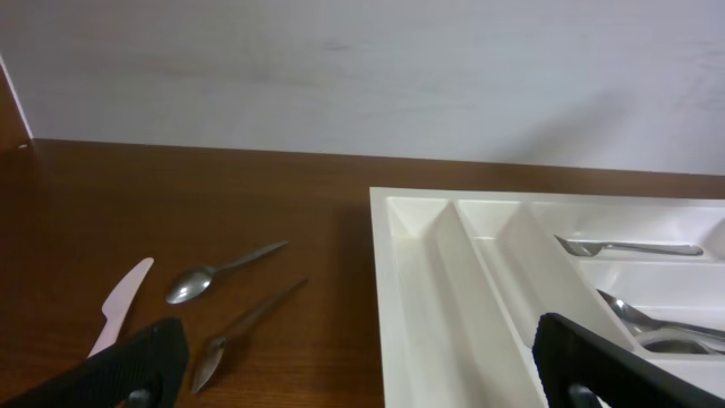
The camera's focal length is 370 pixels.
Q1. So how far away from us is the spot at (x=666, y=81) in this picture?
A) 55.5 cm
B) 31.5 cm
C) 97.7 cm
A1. A)

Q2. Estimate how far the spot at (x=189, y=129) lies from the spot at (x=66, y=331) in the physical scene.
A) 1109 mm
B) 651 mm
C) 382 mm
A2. C)

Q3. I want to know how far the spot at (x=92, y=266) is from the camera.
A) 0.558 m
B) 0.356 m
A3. B)

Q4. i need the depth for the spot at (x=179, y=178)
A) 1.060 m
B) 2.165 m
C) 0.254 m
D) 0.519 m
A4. D)

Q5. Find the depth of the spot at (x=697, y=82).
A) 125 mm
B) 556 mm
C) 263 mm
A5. B)

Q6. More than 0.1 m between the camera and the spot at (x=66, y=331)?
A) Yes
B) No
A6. A)

